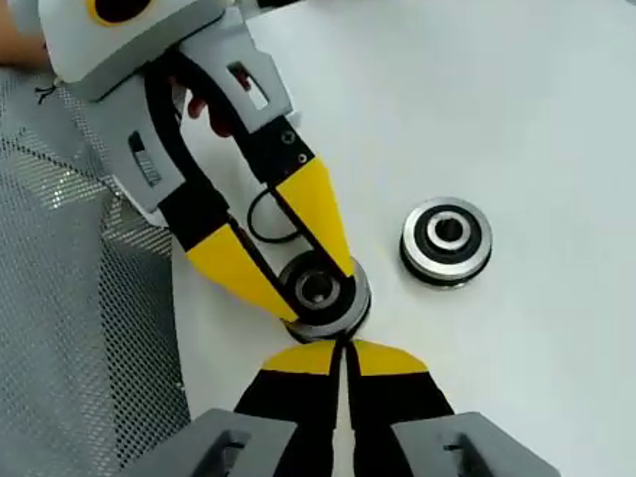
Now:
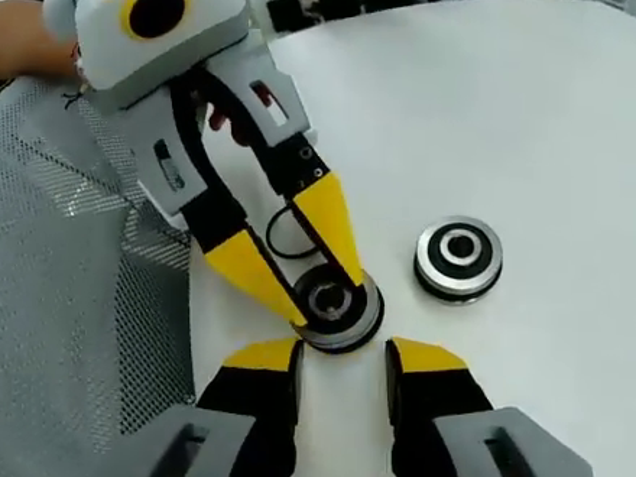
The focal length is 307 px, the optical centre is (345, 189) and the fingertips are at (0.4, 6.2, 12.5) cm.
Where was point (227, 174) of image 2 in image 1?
[206, 162]
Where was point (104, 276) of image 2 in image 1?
[88, 269]
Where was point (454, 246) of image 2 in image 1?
[442, 229]
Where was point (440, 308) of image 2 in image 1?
[427, 294]
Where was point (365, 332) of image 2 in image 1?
[354, 322]
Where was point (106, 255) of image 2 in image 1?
[89, 246]
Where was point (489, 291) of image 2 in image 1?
[477, 276]
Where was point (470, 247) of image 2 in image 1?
[458, 231]
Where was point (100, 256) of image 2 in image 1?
[83, 248]
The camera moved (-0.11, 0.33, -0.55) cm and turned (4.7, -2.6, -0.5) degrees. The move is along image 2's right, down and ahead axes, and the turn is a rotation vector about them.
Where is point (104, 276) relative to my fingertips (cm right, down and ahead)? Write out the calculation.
Match in image 1: (88, 269)
Lens distortion: too large to triangulate
Estimated depth ~ 15.6 cm
Right of the camera ~ -16.5 cm
Down from the camera ~ 6.0 cm
From the fingertips = (right, down, depth) - fingertips = (-16.5, 6.0, 15.6) - (0.4, 6.2, 12.5) = (-16.9, -0.2, 3.1) cm
If I closed now, would that point be between the fingertips? no
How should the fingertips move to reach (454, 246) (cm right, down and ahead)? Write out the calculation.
Match in image 1: (442, 229)
Lens distortion: too large to triangulate
Estimated depth ~ 13.4 cm
Right of the camera ~ 5.0 cm
Down from the camera ~ 2.6 cm
From the fingertips = (right, down, depth) - fingertips = (5.0, 2.6, 13.4) - (0.4, 6.2, 12.5) = (4.6, -3.6, 0.9) cm
If I closed now, would that point be between the fingertips? no
